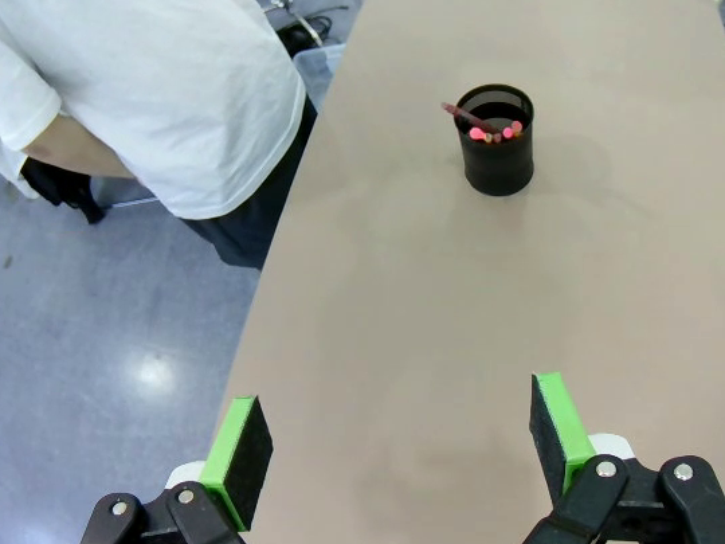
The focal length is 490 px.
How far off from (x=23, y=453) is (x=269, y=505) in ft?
6.889

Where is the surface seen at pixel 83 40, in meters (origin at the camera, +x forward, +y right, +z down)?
(0.466, -0.335, -0.269)

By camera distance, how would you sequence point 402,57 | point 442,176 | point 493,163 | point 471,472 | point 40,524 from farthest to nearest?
point 40,524
point 402,57
point 442,176
point 493,163
point 471,472

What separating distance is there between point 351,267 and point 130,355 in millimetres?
1579

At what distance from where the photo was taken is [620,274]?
18.22 inches

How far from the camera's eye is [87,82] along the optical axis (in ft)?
1.675

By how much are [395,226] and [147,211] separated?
183.5 centimetres

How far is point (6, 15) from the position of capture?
0.390 metres

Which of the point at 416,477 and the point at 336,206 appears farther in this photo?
the point at 336,206

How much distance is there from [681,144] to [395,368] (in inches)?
17.23

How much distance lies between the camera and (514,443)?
435mm

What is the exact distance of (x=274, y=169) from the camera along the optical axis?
0.759 m

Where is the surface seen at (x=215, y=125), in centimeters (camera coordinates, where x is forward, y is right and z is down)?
(63.4, -20.5, -20.1)

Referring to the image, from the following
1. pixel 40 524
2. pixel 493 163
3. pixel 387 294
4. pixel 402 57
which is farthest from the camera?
pixel 40 524

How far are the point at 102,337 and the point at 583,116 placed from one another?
78.20 inches

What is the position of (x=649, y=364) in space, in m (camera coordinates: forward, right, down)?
(0.420, 0.283, 0.094)

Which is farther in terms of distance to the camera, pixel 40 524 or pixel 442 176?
pixel 40 524

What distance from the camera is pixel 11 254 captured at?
2.370 m

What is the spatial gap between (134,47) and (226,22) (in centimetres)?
14.4

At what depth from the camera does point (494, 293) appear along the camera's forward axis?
0.499 metres

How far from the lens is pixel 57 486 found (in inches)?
66.00

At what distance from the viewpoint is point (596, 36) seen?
23.12 inches

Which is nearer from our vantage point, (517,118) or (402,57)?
(517,118)
